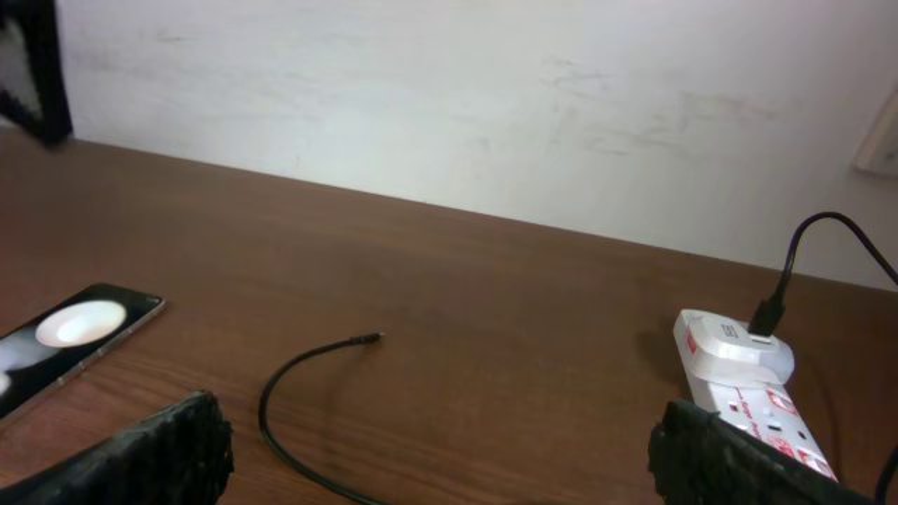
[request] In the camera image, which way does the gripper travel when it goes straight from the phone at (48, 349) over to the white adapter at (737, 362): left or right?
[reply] right
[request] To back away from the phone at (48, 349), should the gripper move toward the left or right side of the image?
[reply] right
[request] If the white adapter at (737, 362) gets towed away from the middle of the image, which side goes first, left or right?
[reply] right
